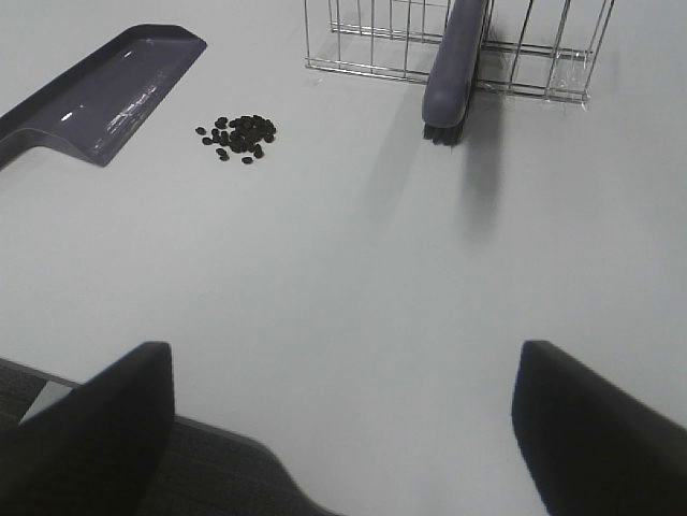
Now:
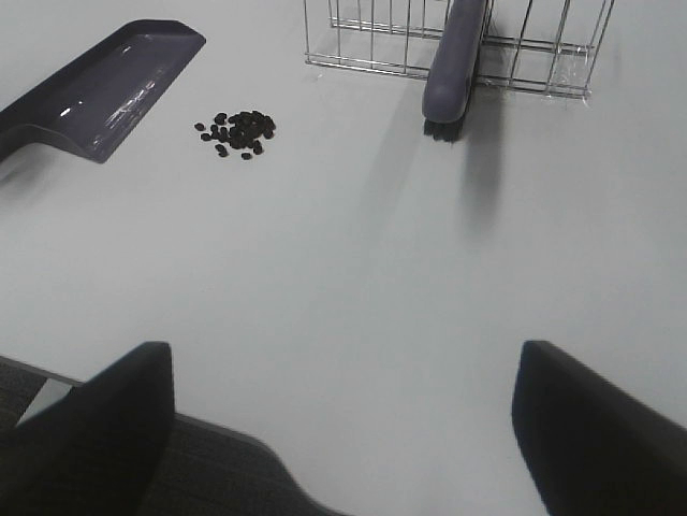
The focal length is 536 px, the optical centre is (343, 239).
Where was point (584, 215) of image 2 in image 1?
[583, 218]
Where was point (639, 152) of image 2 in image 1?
[638, 155]
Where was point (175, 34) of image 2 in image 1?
[176, 39]
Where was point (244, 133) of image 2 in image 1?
[244, 137]
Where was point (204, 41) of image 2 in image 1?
[205, 46]
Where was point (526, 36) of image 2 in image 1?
[525, 41]
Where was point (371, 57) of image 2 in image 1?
[371, 62]
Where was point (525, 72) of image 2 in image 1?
[524, 77]
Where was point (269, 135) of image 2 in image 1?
[270, 139]
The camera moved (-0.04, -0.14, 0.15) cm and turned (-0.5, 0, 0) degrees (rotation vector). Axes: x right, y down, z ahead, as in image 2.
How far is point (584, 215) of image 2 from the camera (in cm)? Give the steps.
Match in image 1: (583, 218)
Lens distortion: small
With the camera's turn undone = (583, 218) rotated by (0.5, 0, 0) degrees = (583, 213)
Shift in y = 213 − 215 = -2 px, too small to triangulate
Depth ≈ 44.3 cm
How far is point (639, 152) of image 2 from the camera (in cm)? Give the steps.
Match in image 1: (638, 155)
Lens distortion: small
With the camera's turn undone = (638, 155) rotated by (0.5, 0, 0) degrees = (638, 150)
Shift in y = 150 − 152 = -2 px, too small to triangulate
Depth ≈ 48.8 cm
